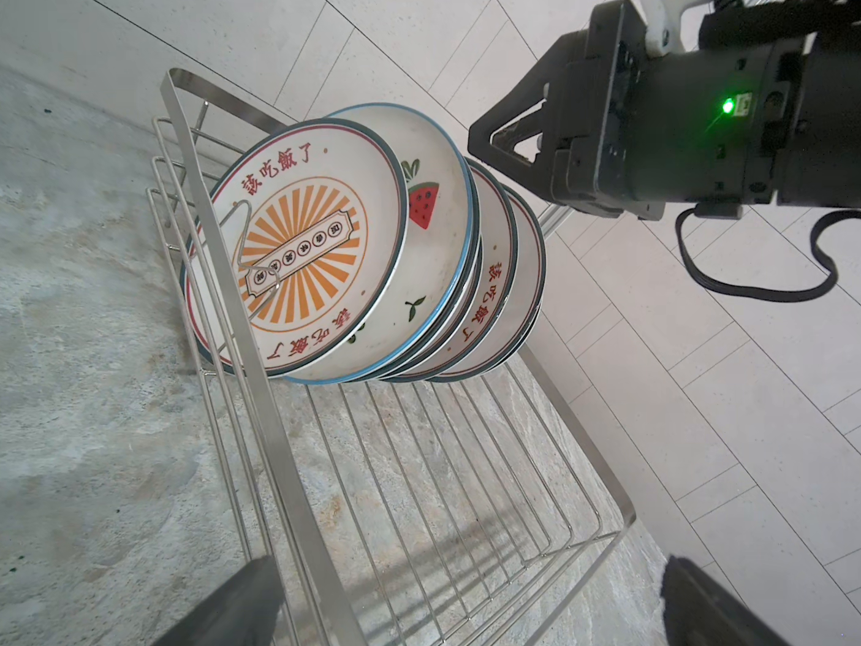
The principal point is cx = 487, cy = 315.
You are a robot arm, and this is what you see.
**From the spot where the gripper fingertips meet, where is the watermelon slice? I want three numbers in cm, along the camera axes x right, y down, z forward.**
(-3.4, -15.3, 20.6)

